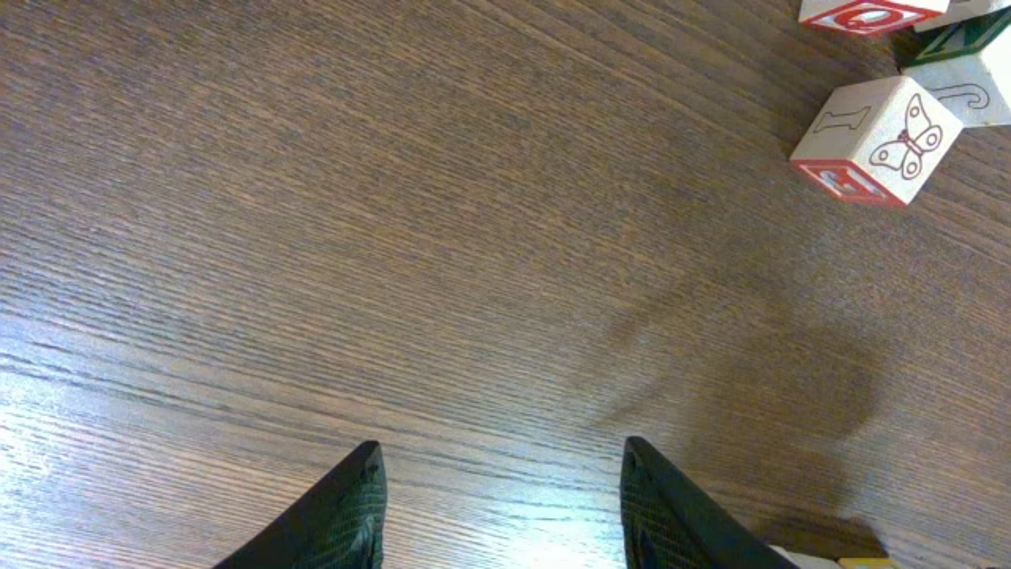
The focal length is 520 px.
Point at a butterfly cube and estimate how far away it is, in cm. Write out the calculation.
Pixel: (882, 133)
Endpoints: (826, 104), (928, 176)
Span in pixels = √((928 - 826)² + (176 - 104)²) = 125 px
True span ≈ 4.1 cm
Depth = focal length · true span / span in pixels = 520 · 4.1 / 125 = 17.1 cm
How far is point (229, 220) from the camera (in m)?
0.167
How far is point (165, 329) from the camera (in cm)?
17.2
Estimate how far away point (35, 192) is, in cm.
15.7
